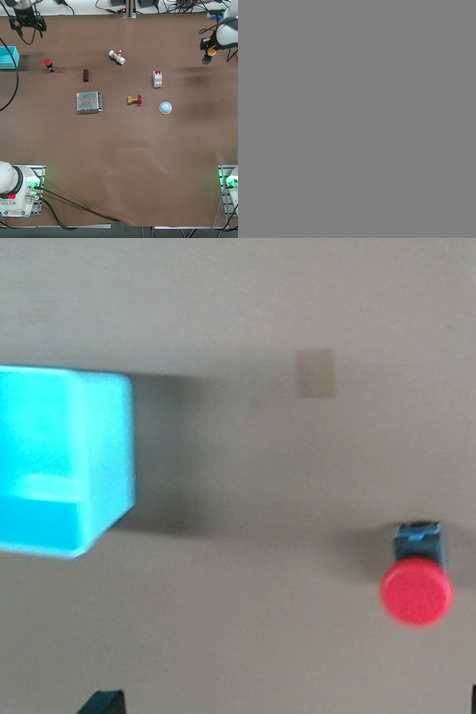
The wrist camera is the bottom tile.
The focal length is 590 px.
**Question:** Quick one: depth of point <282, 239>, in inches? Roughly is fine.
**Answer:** ~14 inches

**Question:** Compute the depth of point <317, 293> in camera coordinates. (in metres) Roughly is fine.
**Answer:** ~0.35 metres

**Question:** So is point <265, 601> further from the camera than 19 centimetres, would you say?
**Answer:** yes

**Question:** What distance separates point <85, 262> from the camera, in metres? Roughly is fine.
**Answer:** ~0.39 metres

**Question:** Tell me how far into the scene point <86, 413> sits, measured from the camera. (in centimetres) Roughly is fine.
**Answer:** ~35 centimetres

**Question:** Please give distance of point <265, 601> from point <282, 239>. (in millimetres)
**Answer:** ~238 millimetres

